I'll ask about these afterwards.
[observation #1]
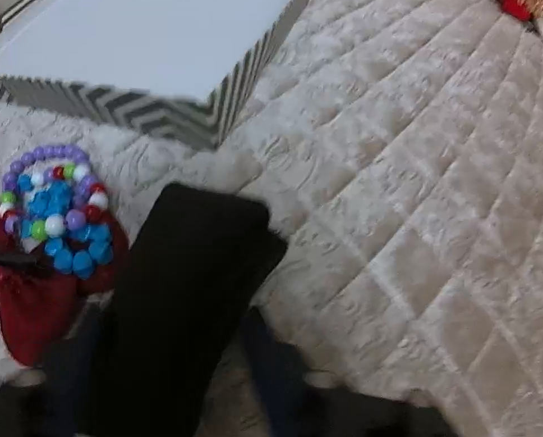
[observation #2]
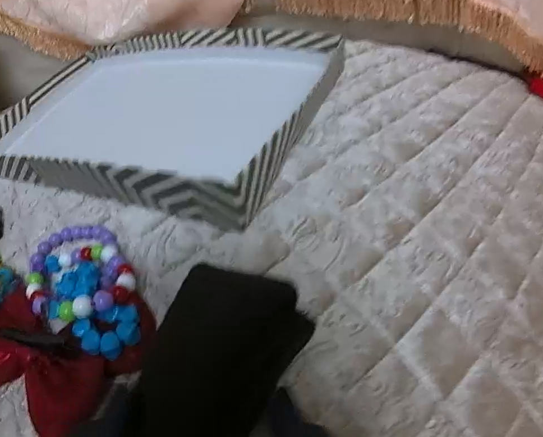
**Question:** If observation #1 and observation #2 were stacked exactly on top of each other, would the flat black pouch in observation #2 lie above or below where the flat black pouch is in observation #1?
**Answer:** below

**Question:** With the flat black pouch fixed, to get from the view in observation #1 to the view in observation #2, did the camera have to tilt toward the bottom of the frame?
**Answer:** no

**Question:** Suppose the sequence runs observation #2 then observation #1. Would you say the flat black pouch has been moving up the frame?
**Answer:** yes

